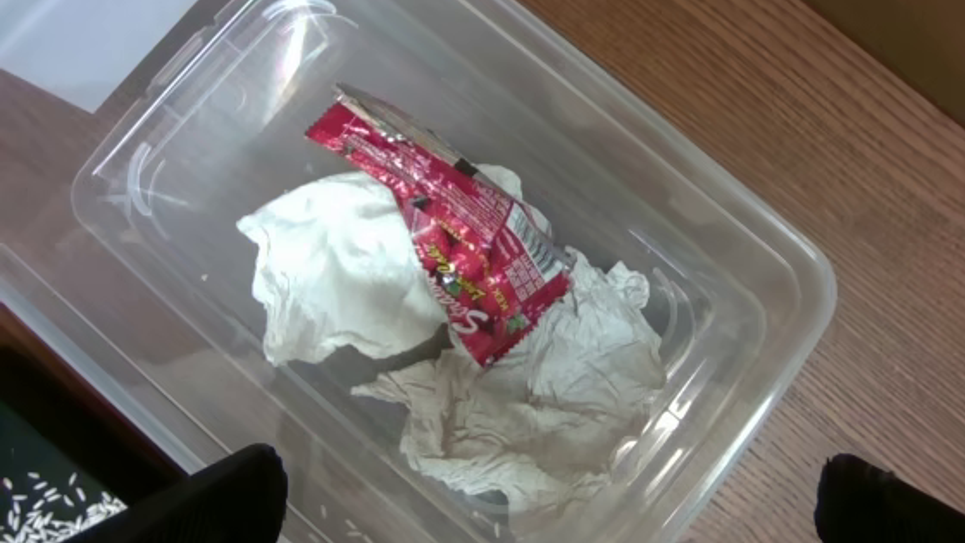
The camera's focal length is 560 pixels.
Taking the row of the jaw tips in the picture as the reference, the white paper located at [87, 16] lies above it.
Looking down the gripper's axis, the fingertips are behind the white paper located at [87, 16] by 19.5 centimetres.
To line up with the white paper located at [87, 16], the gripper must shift left.
